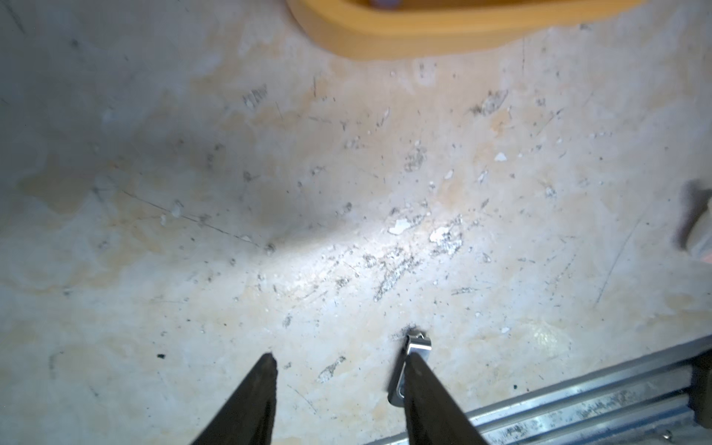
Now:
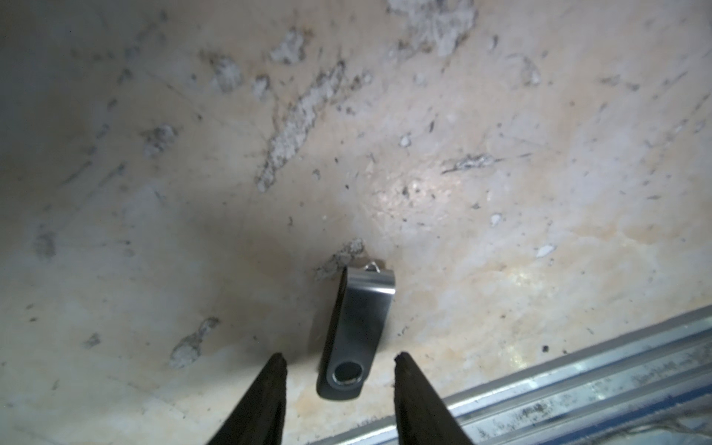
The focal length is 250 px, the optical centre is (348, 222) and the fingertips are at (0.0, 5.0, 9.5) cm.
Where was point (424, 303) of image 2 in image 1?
[444, 355]
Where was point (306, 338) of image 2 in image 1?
[384, 370]
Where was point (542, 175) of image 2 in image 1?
[498, 296]
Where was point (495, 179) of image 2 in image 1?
[476, 297]
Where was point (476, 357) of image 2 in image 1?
[474, 389]
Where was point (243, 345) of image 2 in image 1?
[353, 372]
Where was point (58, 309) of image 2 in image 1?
[280, 348]
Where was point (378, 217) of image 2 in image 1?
[422, 313]
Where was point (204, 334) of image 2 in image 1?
[337, 365]
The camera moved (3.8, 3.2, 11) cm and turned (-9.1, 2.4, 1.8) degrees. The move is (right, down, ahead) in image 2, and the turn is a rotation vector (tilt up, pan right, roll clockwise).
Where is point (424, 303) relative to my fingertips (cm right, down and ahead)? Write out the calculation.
Match in image 1: (444, 355)
Lens distortion: small
With the camera's turn undone = (444, 355) rotated by (9.1, -2.4, -1.8) degrees = (430, 304)
Parallax in x = 430 - 424 = 6 px, too small to triangulate
Depth ≈ 9.7 cm
Right of the camera ≈ 3.0 cm
Down from the camera ≈ 2.9 cm
Offset = (right, down, depth) - fingertips = (3.0, 2.9, 9.7) - (0.0, 5.0, 9.5) = (3.0, -2.1, 0.2) cm
Would the fingertips close on that exact spot? maybe
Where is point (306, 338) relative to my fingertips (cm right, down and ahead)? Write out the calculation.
Match in image 1: (384, 370)
Lens distortion: small
With the camera's turn undone = (384, 370) rotated by (9.1, -2.4, -1.8) degrees = (375, 319)
Parallax in x = 375 - 306 = 69 px
Pixels from centre = 375 - 348 = 27 px
Depth = (focal length * move right - pixels from centre * move ahead) / parallax = (250 * 3.8 - 27 * 11) / 69 = (950 - 297) / 69 = 653 / 69 = 9.5 cm
Right of the camera ≈ -1.6 cm
Down from the camera ≈ 4.1 cm
Offset = (right, down, depth) - fingertips = (-1.6, 4.1, 9.5) - (0.0, 5.0, 9.5) = (-1.6, -0.9, 0.0) cm
Would the fingertips close on that exact spot? yes
